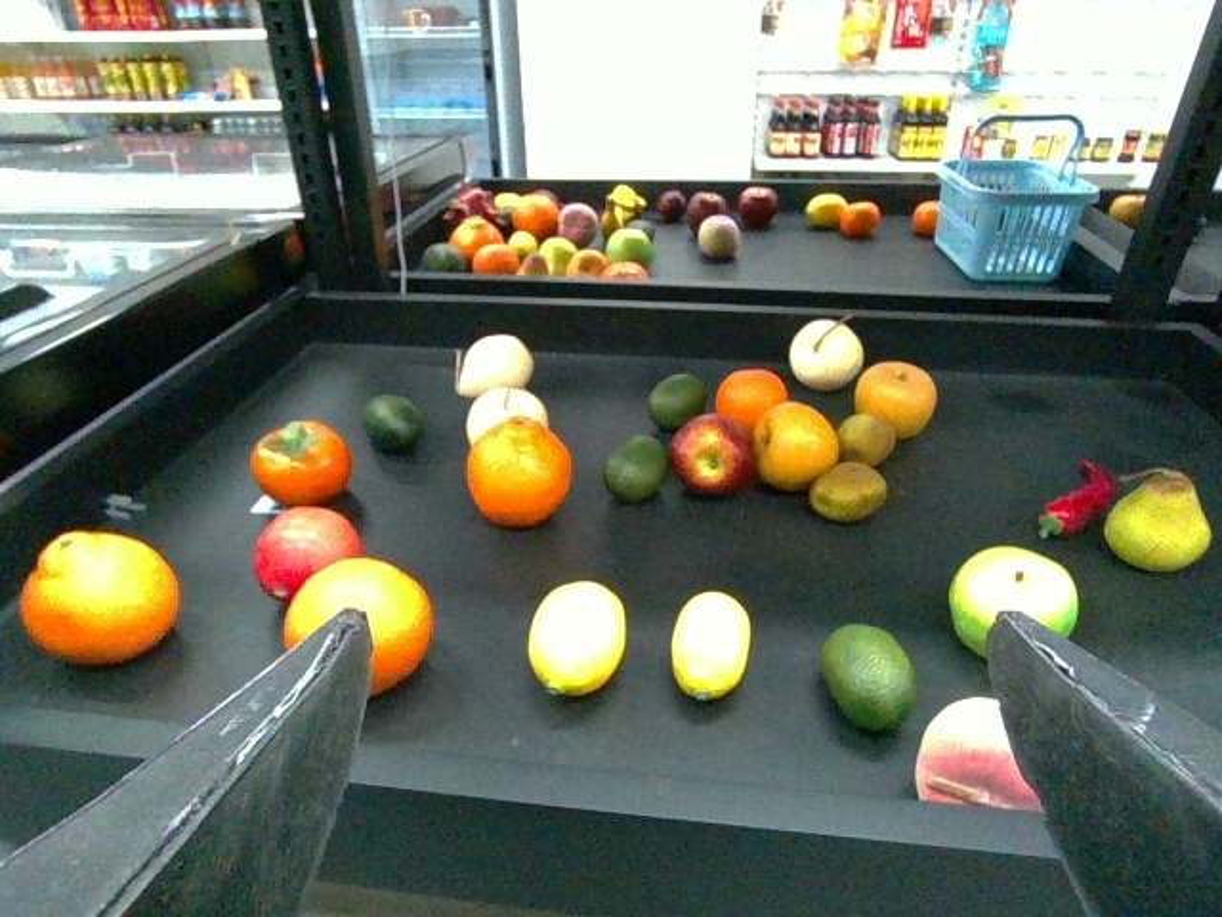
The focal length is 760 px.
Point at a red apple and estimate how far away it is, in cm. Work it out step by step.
Pixel: (306, 553)
Endpoints: (256, 576), (345, 518)
Apparent span = √((345 − 256)² + (576 − 518)²) = 106 px
Actual span ≈ 8.2 cm
Distance = focal length × actual span ÷ apparent span = 760 × 8.2 ÷ 106 = 58.8 cm
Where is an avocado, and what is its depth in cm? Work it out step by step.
Pixel: (867, 675)
Endpoints: (844, 625), (895, 728)
Apparent span = √((895 − 844)² + (728 − 625)²) = 115 px
Actual span ≈ 7.6 cm
Distance = focal length × actual span ÷ apparent span = 760 × 7.6 ÷ 115 = 50.2 cm
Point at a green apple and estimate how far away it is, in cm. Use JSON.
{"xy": [1012, 593], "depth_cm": 54.3}
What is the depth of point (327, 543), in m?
0.602
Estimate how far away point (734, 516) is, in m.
0.723
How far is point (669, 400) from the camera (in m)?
0.861
